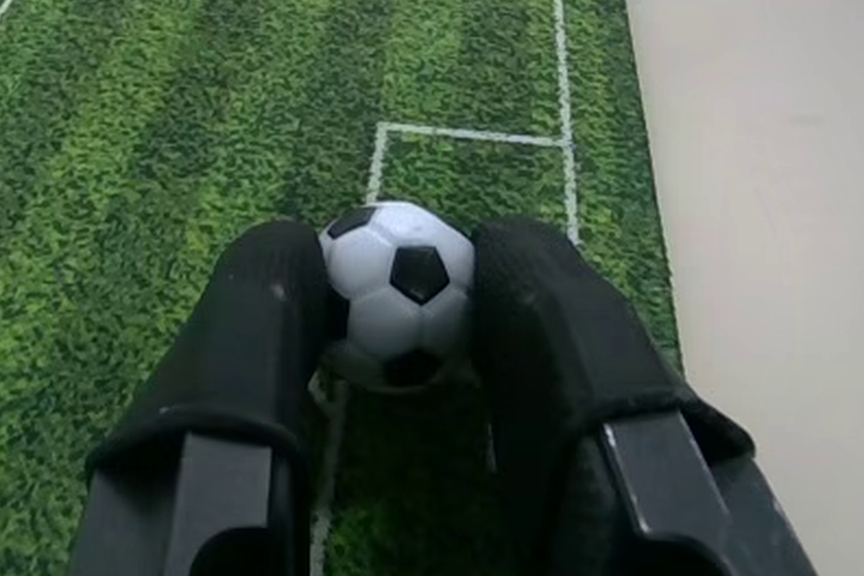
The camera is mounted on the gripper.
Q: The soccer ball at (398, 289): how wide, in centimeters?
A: Around 1.5 cm.
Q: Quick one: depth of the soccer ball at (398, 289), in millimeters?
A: Around 92 mm.
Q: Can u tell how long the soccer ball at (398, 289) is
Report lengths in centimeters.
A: Around 2.1 cm.
